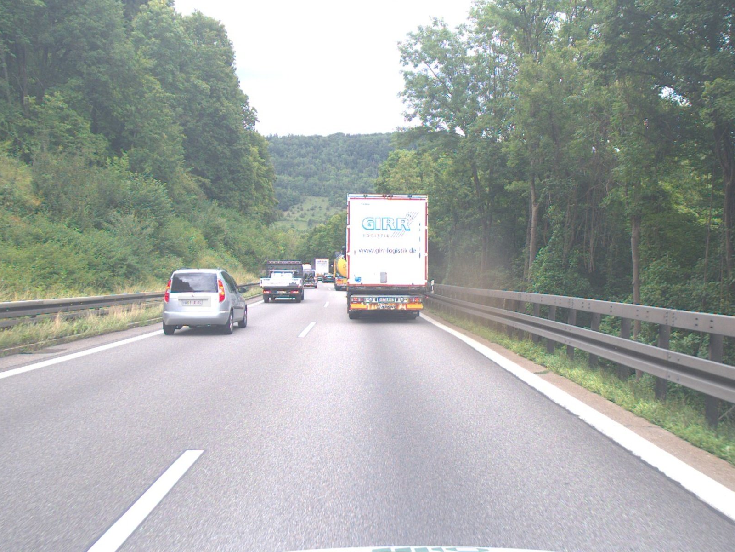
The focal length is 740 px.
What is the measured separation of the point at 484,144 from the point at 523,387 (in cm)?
2895

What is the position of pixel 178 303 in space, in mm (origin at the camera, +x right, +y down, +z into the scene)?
(-4347, 612, 17254)

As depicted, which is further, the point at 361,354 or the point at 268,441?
the point at 361,354

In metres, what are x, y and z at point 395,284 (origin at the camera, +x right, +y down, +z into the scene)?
(0.86, 0.25, 22.71)

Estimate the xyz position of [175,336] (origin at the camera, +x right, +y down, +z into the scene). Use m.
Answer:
(-4.67, 1.40, 18.24)

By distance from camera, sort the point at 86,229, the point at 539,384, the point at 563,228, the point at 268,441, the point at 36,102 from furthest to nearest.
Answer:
the point at 36,102
the point at 86,229
the point at 563,228
the point at 539,384
the point at 268,441

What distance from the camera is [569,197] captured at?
2718 centimetres

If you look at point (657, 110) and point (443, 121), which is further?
point (443, 121)

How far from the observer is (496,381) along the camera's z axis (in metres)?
10.4

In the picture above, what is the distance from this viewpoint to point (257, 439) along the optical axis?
270 inches

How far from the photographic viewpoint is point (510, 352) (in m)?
14.5

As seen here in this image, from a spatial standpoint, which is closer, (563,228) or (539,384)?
(539,384)

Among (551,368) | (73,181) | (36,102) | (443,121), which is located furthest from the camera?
(36,102)

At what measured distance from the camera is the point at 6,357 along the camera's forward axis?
13.4 m

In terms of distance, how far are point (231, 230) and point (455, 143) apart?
31119mm

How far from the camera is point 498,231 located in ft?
144

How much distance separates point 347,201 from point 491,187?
24.6m

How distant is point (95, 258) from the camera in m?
31.6

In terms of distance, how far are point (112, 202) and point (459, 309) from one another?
23.7 metres

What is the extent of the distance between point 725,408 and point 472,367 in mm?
4793

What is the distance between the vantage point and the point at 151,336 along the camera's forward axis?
1786 centimetres

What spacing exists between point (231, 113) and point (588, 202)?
57.4 metres

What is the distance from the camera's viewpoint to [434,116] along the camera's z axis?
147 ft
